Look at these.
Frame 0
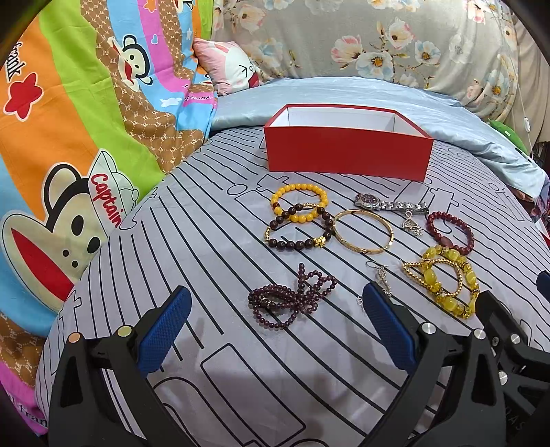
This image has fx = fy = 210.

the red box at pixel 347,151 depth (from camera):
9.7 inches
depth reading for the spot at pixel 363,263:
6.5 inches
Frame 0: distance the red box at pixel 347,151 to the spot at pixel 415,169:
4.0 inches
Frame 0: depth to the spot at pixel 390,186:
9.5 inches
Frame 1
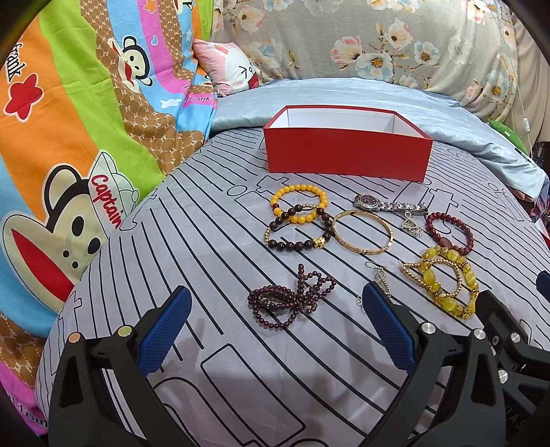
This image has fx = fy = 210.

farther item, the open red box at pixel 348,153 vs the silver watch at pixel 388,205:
the open red box
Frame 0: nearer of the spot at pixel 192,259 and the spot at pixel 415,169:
the spot at pixel 192,259
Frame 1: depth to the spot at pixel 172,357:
4.6 inches
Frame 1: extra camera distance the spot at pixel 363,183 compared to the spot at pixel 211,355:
5.2 inches
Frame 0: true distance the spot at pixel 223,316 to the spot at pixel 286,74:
49.9 inches
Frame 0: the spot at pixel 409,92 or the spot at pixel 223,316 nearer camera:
the spot at pixel 223,316
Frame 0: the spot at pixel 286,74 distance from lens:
39.4 inches
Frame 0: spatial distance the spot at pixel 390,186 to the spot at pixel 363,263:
5.2 inches
